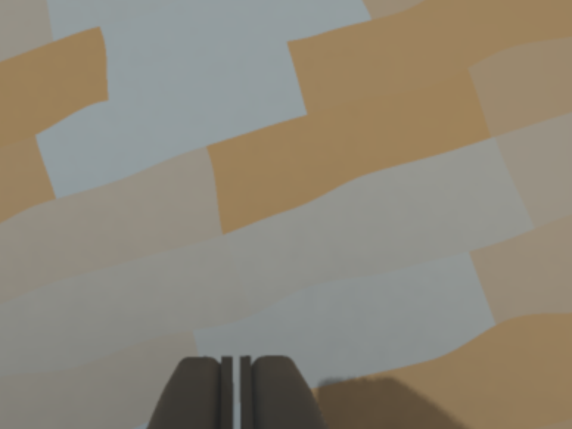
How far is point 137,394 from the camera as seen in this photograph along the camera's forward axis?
177mm

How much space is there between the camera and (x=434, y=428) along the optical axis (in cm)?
16.9

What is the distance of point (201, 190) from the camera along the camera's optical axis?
0.184 metres

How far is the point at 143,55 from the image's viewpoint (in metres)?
0.192

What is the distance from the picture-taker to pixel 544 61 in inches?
7.10

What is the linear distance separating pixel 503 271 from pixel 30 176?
0.121 metres

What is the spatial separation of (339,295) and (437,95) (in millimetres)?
54

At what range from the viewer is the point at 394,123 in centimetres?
18.2

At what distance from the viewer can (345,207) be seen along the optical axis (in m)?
0.180

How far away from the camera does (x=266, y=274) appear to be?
7.05 inches

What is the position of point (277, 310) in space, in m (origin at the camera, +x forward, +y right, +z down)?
(0.177, -0.002, 0.023)

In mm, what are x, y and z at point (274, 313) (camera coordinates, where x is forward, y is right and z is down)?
(177, -3, 24)

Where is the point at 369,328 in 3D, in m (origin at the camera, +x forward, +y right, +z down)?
(0.174, 0.019, 0.027)

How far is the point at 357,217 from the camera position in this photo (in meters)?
0.179
